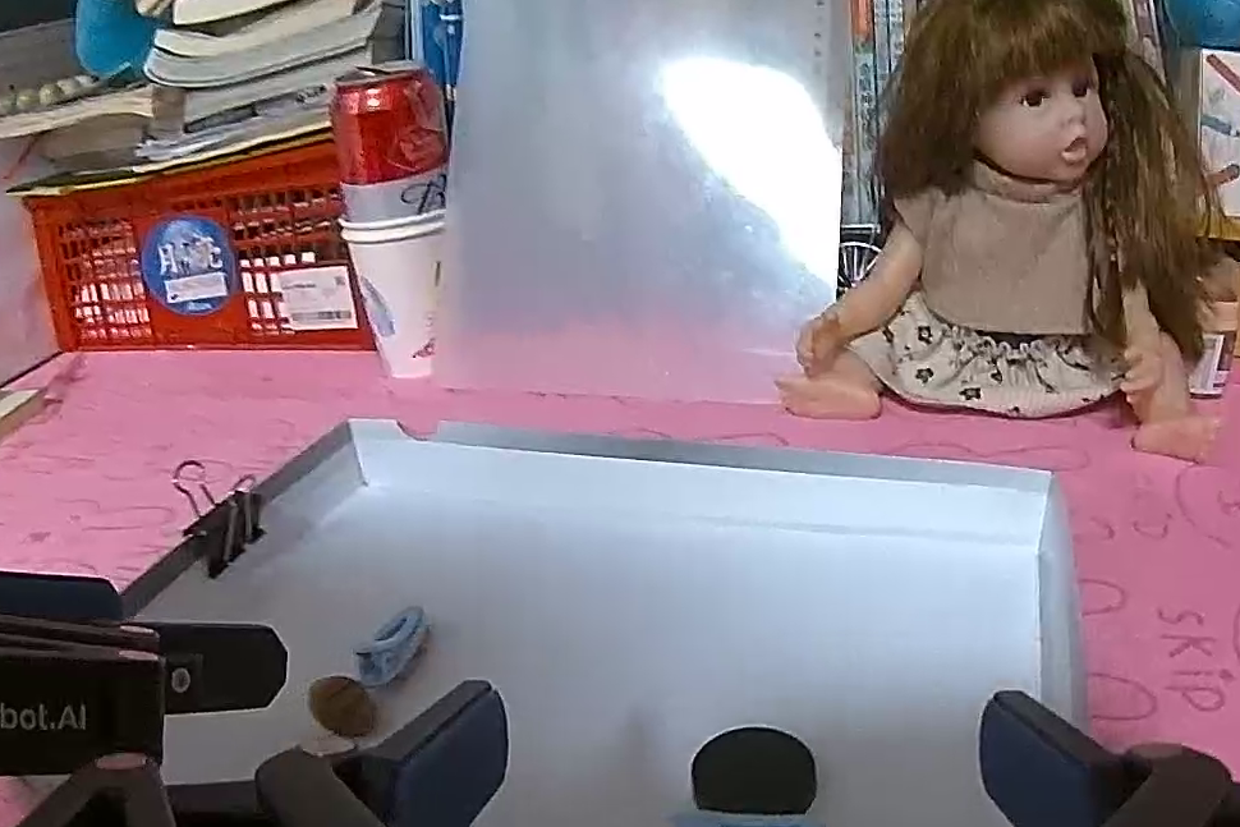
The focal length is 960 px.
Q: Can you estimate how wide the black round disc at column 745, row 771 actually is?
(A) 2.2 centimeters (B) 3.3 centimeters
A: B
